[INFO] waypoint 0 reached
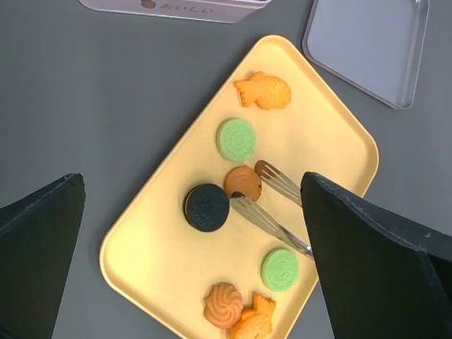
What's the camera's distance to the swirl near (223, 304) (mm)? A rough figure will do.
355
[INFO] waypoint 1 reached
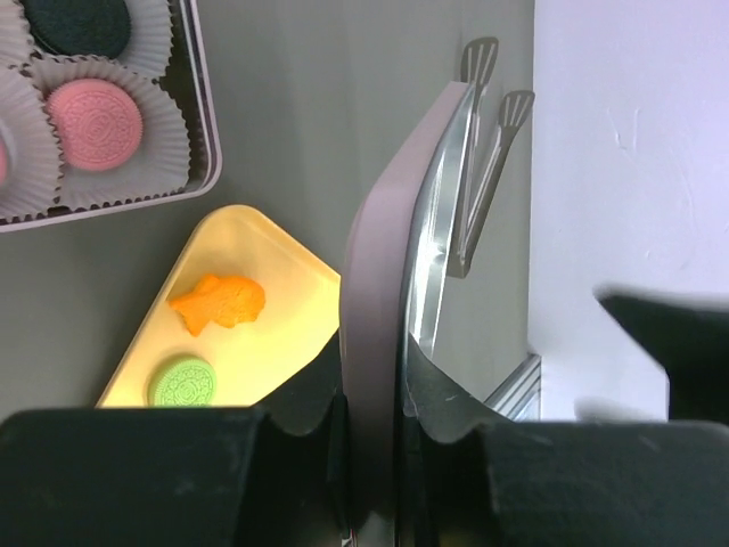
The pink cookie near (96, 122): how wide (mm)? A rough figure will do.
39
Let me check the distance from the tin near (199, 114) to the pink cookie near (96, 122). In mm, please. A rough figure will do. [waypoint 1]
48
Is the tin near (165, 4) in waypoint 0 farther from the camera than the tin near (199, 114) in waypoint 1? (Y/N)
Y
